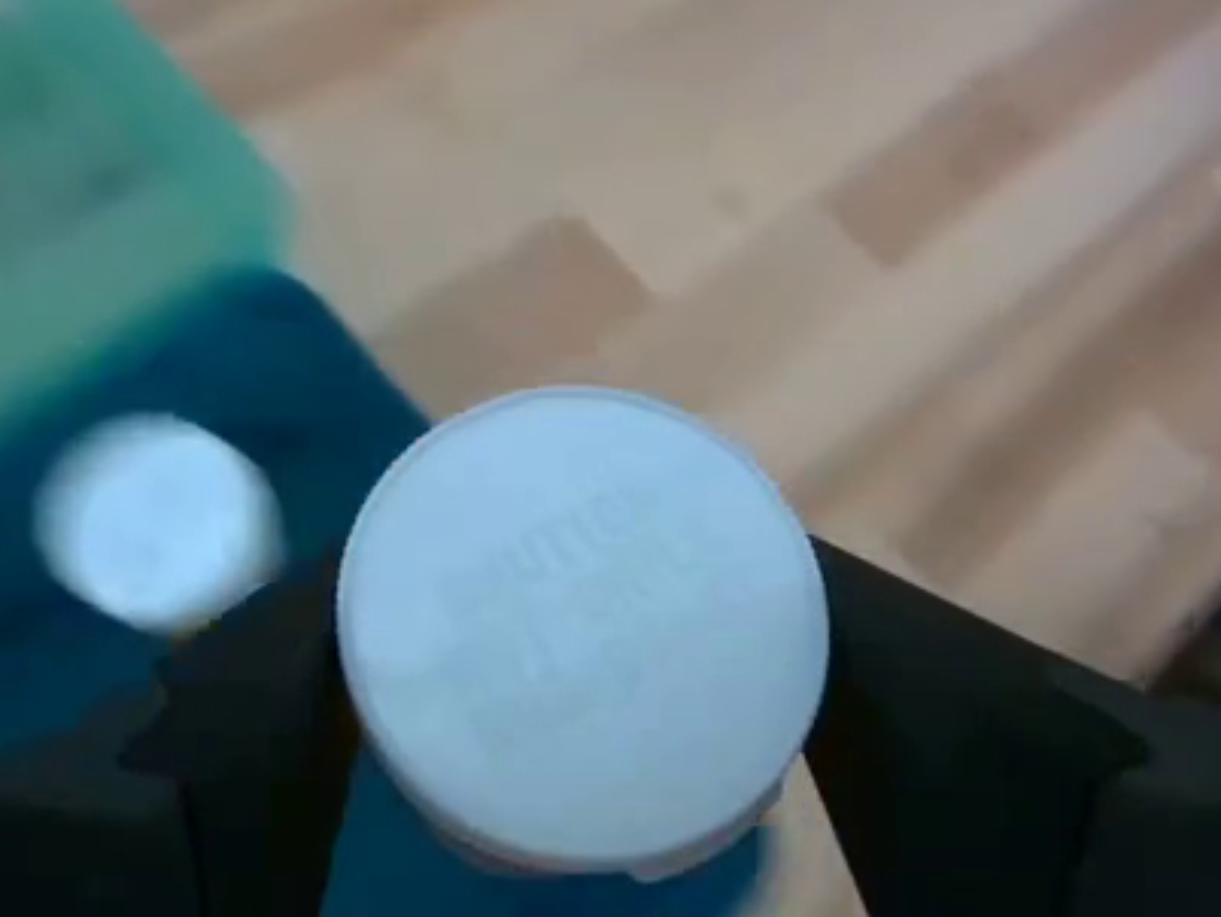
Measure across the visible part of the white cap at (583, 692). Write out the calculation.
Actual span ≈ 4.5 cm
Endpoints: (583, 390), (583, 869)
Span in the image = 869 - 390 = 479 px
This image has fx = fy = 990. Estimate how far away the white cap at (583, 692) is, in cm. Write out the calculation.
Depth = focal length * actual span / span in the image = 990 * 4.5 / 479 = 9.3 cm
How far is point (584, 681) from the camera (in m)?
0.091
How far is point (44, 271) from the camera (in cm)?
31.2
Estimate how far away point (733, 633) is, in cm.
9.3
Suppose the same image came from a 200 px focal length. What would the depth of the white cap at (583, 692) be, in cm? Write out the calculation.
Depth = focal length * actual span / span in the image = 200 * 4.5 / 479 = 1.9 cm
